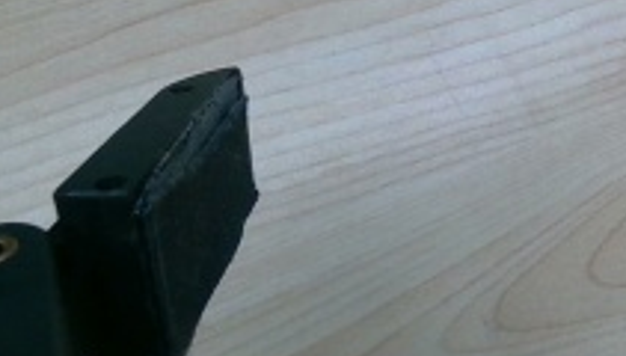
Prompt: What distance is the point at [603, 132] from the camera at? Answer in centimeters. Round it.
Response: 19 cm

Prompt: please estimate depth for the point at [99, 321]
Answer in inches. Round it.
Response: 3 in

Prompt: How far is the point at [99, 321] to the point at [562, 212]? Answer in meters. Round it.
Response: 0.13 m

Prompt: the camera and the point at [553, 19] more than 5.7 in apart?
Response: yes

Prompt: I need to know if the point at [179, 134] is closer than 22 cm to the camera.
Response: yes

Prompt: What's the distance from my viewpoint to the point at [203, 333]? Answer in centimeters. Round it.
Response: 17 cm

